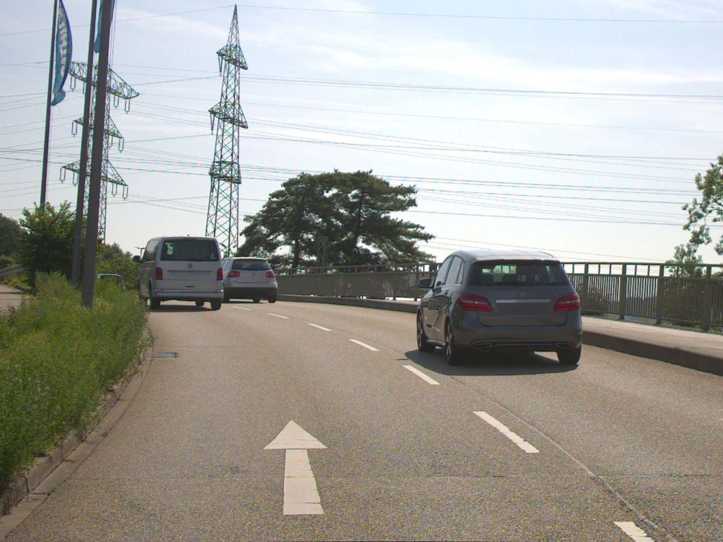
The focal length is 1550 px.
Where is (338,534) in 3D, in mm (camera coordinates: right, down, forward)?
(-123, 1405, 8298)

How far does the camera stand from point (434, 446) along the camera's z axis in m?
12.1

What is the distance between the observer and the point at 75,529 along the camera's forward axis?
8.54 meters

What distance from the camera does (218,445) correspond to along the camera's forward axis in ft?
40.3

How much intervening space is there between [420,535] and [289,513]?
3.24ft

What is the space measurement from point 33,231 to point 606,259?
2043 centimetres

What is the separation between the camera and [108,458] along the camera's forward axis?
11382 millimetres

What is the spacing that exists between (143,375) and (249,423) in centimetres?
241

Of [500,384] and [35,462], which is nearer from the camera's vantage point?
[35,462]

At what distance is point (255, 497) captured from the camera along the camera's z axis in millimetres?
9660

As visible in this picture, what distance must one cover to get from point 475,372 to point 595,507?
1026 centimetres

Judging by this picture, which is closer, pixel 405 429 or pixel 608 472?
pixel 608 472

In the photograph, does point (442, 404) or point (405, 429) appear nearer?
point (405, 429)

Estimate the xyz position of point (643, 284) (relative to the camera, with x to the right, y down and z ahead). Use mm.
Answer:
(5913, 285, 32387)

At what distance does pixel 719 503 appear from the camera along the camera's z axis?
9.42 meters

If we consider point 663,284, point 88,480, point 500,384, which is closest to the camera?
point 88,480

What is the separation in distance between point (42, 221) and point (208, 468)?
3847 centimetres

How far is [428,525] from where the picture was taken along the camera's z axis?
8.68 meters

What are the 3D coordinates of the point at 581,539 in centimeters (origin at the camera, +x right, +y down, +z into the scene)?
(117, 143, 824)

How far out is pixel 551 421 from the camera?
1388cm

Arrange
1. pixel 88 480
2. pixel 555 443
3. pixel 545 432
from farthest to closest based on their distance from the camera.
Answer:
1. pixel 545 432
2. pixel 555 443
3. pixel 88 480

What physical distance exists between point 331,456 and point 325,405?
3.75 meters

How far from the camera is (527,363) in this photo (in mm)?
20789
